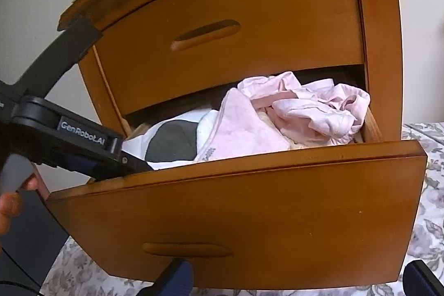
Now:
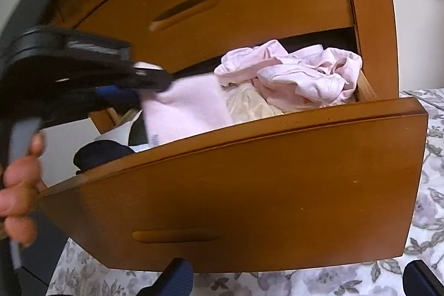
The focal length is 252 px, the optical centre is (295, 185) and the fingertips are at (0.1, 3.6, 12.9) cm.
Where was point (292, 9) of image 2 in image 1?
[309, 44]
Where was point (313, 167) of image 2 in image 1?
[323, 198]
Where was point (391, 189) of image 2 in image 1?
[391, 221]
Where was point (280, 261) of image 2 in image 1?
[281, 280]
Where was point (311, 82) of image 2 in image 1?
[324, 118]
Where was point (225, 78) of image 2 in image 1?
[241, 105]
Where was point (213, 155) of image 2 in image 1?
[233, 181]
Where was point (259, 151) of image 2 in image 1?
[276, 180]
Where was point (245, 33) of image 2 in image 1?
[262, 62]
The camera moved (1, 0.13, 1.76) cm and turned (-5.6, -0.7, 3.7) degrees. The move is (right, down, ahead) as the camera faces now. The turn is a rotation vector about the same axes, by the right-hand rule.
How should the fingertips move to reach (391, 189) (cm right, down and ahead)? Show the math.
In image 1: (391, 221)
Lens distortion: small
Corrected for the turn = (391, 221) rotated by (5.6, 0.7, -3.7) degrees = (395, 190)
Disparity in x = 395 - 391 = 4 px, too small to triangulate
Depth by eye ≈ 14.6 cm
Right of the camera ≈ 5.9 cm
Down from the camera ≈ 0.3 cm
Offset = (right, down, depth) - fingertips = (5.9, 0.3, 14.6) - (0.1, 3.6, 12.9) = (5.8, -3.3, 1.7) cm
Between the fingers? no
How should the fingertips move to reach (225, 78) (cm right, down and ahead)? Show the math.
In image 1: (241, 105)
Lens distortion: too large to triangulate
Depth by eye ≈ 24.3 cm
Right of the camera ≈ -7.4 cm
Down from the camera ≈ -11.3 cm
Offset = (right, down, depth) - fingertips = (-7.4, -11.3, 24.3) - (0.1, 3.6, 12.9) = (-7.5, -14.9, 11.4) cm
Between the fingers? no
